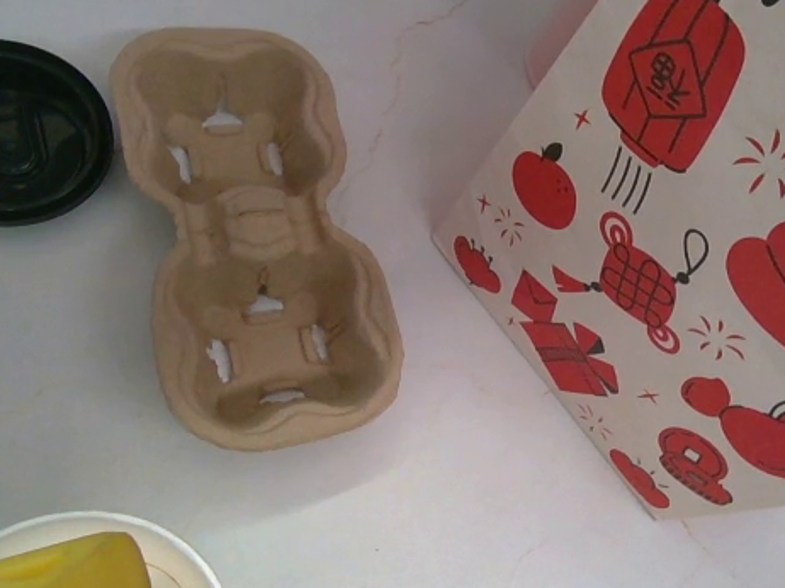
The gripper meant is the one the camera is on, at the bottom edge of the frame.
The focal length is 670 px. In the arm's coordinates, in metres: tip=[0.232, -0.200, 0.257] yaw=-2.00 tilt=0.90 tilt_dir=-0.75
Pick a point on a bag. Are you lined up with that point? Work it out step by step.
Bag: at (736, 223)
Where the gripper would land if it went straight down: (286, 585)
Gap right in the picture ≈ 0.123 m
Gap up in the picture ≈ 0.115 m
Picture right, in the arm's axes = (cos(yaw), sin(yaw)) = (cos(-2.00), sin(-2.00)) = (-0.416, -0.909)
Picture up, in the arm's axes = (-sin(yaw), cos(yaw)) = (0.909, -0.416)
Move = gap right × picture right + gap up × picture up = 0.123 × (-0.416, -0.909) + 0.115 × (0.909, -0.416) = (0.053, -0.160) m
Goal = tip + move = (0.232, -0.200) + (0.053, -0.160) = (0.285, -0.360) m
Distance to move = √(0.053² + (-0.160)²) = 0.169 m
Lined up (within 0.02 m)? 0.169 ≥ 0.02, so no
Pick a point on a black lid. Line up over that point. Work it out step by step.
Black lid: at (16, 121)
Where the gripper would land if it went straight down: (286, 585)
Gap right in the picture ≈ -0.149 m
Gap up in the picture ≈ 0.208 m
Picture right, in the arm's axes = (cos(yaw), sin(yaw)) = (cos(-2.00), sin(-2.00)) = (-0.416, -0.909)
Picture up, in the arm's axes = (-sin(yaw), cos(yaw)) = (0.909, -0.416)
Move = gap right × picture right + gap up × picture up = -0.149 × (-0.416, -0.909) + 0.208 × (0.909, -0.416) = (0.251, 0.049) m
Goal = tip + move = (0.232, -0.200) + (0.251, 0.049) = (0.483, -0.151) m
Distance to move = √(0.251² + 0.049²) = 0.256 m
Lined up before the move (within 0.02 m)? 0.256 ≥ 0.02, so no
